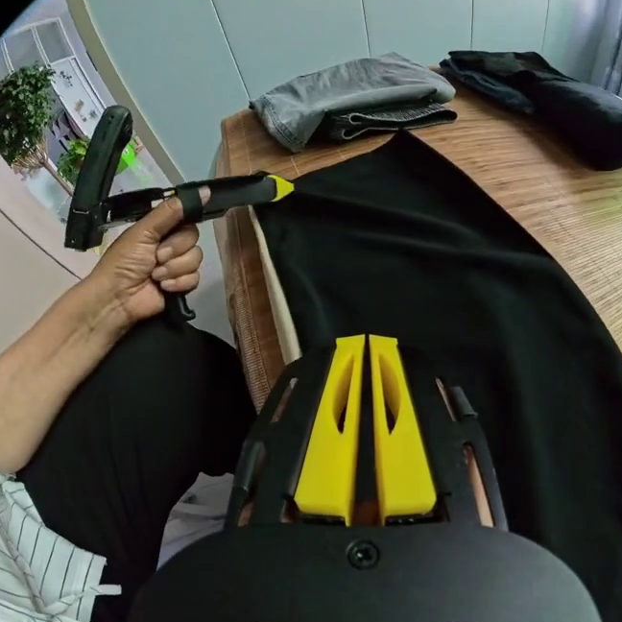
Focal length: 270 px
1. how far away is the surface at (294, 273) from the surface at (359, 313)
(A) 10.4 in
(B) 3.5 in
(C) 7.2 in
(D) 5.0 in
(B)
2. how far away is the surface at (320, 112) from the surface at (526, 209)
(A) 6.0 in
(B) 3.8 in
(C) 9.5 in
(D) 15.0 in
(D)
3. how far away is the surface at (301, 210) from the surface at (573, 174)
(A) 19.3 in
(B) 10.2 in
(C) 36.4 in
(A)
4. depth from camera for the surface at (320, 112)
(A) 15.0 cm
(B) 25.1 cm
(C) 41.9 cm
(C)
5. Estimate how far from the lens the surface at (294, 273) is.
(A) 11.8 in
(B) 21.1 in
(A)
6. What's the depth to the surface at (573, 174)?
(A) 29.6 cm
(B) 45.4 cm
(A)
